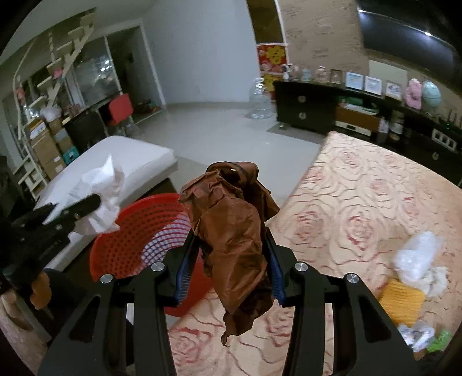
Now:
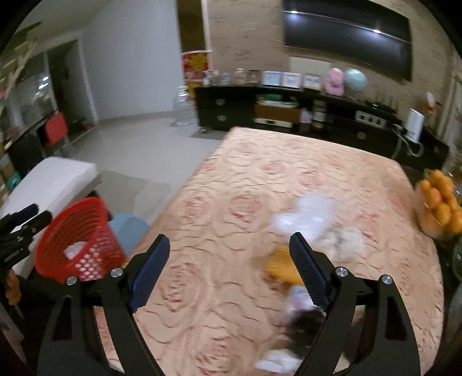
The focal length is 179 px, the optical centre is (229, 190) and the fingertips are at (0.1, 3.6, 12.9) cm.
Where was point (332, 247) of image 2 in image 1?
[428, 286]
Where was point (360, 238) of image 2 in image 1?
[445, 279]
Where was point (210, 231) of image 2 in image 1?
[327, 256]
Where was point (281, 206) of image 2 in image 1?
[390, 234]
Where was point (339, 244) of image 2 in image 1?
[433, 284]
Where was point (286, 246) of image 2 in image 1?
[398, 282]
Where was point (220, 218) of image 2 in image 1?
[337, 241]
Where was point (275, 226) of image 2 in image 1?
[395, 261]
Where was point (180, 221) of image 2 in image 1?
[294, 240]
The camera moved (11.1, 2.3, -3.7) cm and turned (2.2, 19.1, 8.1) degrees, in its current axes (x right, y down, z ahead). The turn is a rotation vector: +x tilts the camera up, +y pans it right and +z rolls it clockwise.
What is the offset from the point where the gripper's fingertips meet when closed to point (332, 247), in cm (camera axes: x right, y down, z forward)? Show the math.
In image 1: (428, 286)
Lens distortion: too large to triangulate
Depth by eye ~ 22.4 cm
Right of the camera ~ 15.4 cm
Down from the camera ~ 8.4 cm
Offset = (right, down, depth) - fingertips = (15.4, 8.4, 22.4) - (0.1, 3.6, 12.9) = (15.3, 4.8, 9.5) cm
Between the fingers? no
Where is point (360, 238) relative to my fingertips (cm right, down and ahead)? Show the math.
In image 1: (445, 279)
Lens distortion: too large to triangulate
Depth by eye ~ 21.7 cm
Right of the camera ~ 20.6 cm
Down from the camera ~ 7.5 cm
Offset = (right, down, depth) - fingertips = (20.6, 7.5, 21.7) - (0.1, 3.6, 12.9) = (20.5, 3.9, 8.8) cm
Between the fingers? no
